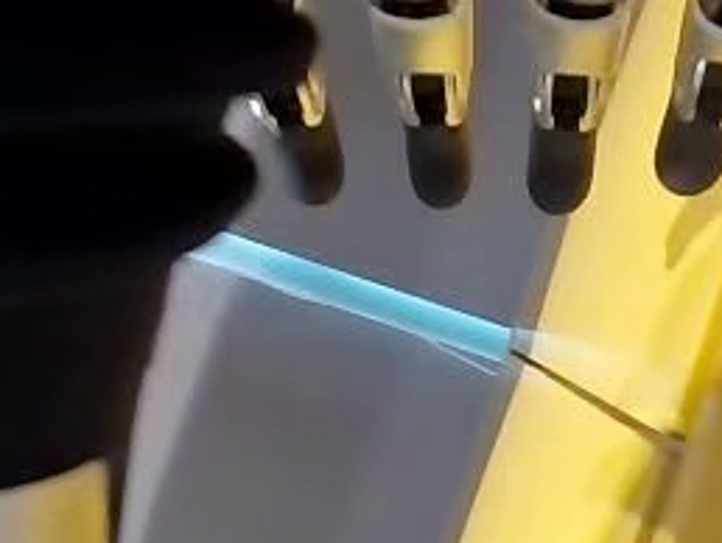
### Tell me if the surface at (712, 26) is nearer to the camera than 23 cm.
Yes.

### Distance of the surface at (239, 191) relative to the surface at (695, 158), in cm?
9.1 cm or so.

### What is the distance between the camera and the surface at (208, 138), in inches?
About 3.0 in from the camera.

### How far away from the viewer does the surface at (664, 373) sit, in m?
Estimated at 0.141 m.

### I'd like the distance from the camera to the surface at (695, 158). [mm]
It's roughly 143 mm from the lens.

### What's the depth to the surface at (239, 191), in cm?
8.1 cm.

